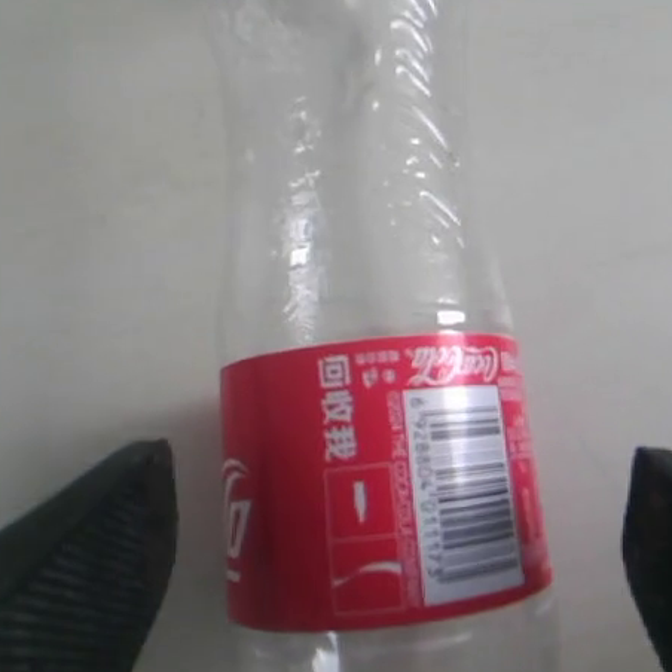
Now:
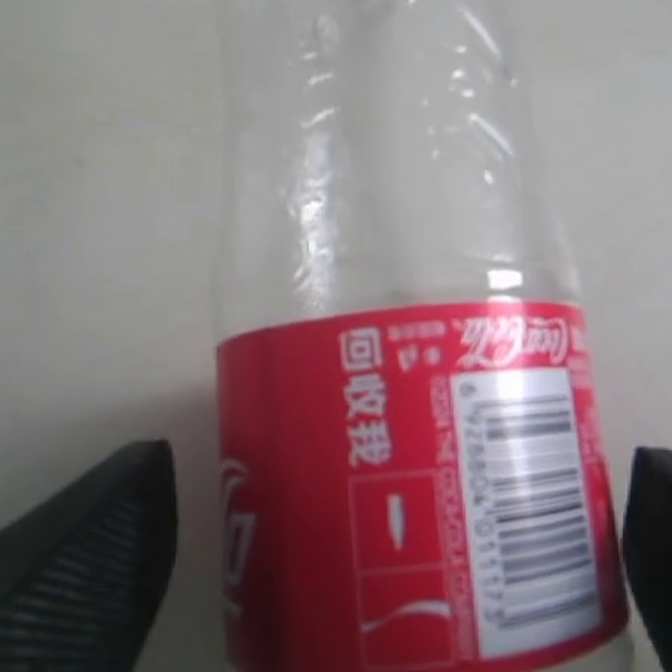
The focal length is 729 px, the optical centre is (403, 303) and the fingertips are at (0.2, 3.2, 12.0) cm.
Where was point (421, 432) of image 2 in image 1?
[380, 434]
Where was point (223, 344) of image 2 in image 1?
[226, 368]
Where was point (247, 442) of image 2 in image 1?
[245, 444]
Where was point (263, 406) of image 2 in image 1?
[259, 415]
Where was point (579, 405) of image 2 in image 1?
[507, 413]
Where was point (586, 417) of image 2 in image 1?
[513, 423]
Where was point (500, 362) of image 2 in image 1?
[442, 380]
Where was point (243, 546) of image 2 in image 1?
[241, 526]
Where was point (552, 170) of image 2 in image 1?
[491, 231]
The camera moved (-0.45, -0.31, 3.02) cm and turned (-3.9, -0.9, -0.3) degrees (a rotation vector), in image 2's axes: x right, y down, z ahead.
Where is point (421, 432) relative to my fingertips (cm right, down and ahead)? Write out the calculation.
Match in image 1: (380, 434)
Lens distortion: small
Without the rotation = (380, 434) rotated by (3.9, 0.9, 0.3) degrees = (391, 383)
Shift in y = 383 - 432 = -49 px
Pixels from centre = 383 - 303 = 80 px
Depth = (focal length · move down - pixels from centre · move ahead) / shift = (729 · (-0.31) - 80 · 3.02) / (-49) = (-225.99 - 241.6) / (-49) = -467.59 / (-49) = 9.5 cm
Right of the camera = (x - centre x) · depth / focal length = (421 - 403) · 9.5 / 729 = 0.2 cm
Down from the camera = (y - centre y) · depth / focal length = (432 - 303) · 9.5 / 729 = 1.7 cm
Offset = (right, down, depth) - fingertips = (0.2, 1.7, 9.5) - (0.2, 3.2, 12.0) = (0.0, -1.5, -2.5) cm
Would closing now pinch that exact spot? no
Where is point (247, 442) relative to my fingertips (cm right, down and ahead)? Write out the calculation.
Match in image 1: (245, 444)
Lens distortion: small
Without the rotation = (245, 444) rotated by (3.9, 0.9, 0.3) degrees = (258, 392)
Shift in y = 392 - 442 = -50 px
Pixels from centre = 392 - 303 = 89 px
Depth = (focal length · move down - pixels from centre · move ahead) / shift = (729 · (-0.31) - 89 · 3.02) / (-50) = (-225.99 - 268.78) / (-50) = -494.77 / (-50) = 9.9 cm
Right of the camera = (x - centre x) · depth / focal length = (247 - 403) · 9.9 / 729 = -2.1 cm
Down from the camera = (y - centre y) · depth / focal length = (442 - 303) · 9.9 / 729 = 1.9 cm
Offset = (right, down, depth) - fingertips = (-2.1, 1.9, 9.9) - (0.2, 3.2, 12.0) = (-2.3, -1.3, -2.1) cm
Would closing now pinch that exact spot? no
